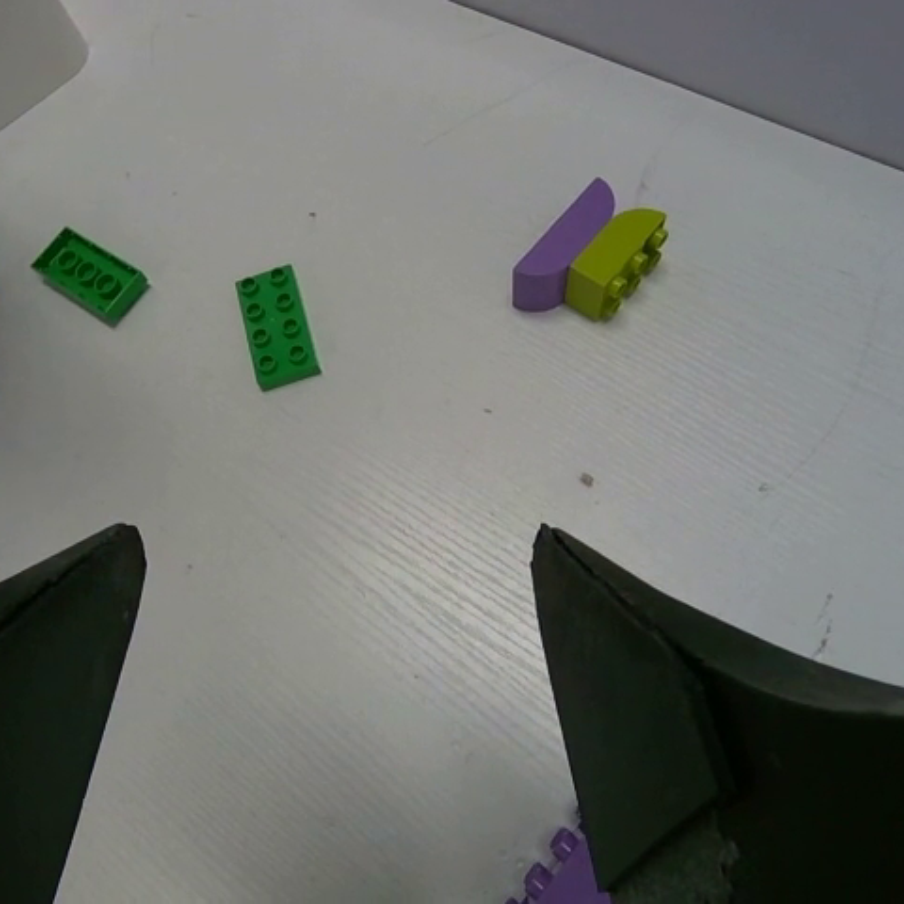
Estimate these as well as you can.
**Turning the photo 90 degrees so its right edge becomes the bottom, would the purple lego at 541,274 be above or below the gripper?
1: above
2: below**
2

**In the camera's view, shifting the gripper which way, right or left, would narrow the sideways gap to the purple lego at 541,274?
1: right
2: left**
1

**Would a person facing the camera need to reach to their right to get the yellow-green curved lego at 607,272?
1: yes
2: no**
2

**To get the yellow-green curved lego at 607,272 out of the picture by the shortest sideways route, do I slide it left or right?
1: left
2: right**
2

